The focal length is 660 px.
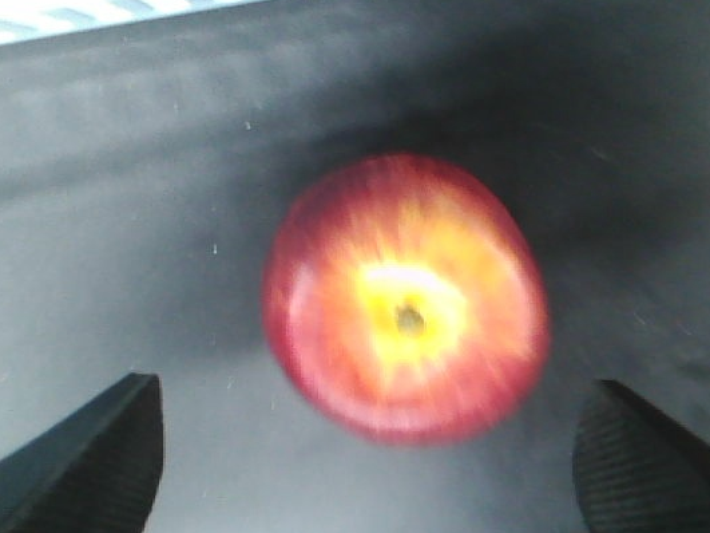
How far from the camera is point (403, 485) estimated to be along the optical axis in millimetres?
241

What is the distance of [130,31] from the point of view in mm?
208

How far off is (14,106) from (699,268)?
0.775 feet

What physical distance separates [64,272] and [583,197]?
0.175 metres

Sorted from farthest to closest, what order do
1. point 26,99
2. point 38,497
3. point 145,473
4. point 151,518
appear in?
1. point 151,518
2. point 26,99
3. point 145,473
4. point 38,497

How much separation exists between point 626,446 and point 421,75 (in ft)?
0.488

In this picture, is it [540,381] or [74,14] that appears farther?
[540,381]

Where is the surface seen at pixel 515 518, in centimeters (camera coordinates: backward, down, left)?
(-24.7, 9.4, -6.0)

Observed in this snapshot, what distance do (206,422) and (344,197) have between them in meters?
0.106

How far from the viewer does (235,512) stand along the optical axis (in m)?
0.237

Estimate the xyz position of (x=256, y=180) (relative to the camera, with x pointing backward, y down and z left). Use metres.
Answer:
(-0.219, -0.028, 0.032)

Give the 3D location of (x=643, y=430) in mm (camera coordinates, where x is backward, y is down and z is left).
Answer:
(-97, 24, -42)

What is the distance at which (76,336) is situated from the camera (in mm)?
223

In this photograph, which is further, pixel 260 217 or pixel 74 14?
pixel 260 217

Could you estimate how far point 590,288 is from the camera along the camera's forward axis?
235 mm

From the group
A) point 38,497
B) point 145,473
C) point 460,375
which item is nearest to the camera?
point 38,497

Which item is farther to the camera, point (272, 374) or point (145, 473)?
point (272, 374)

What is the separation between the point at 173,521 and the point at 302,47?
0.548 feet

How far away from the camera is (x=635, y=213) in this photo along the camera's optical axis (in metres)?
0.232

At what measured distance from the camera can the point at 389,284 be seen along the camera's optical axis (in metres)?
0.160

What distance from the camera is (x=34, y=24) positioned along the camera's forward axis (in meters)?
0.182

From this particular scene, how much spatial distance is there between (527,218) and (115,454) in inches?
6.52

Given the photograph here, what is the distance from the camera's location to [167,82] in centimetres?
21.2
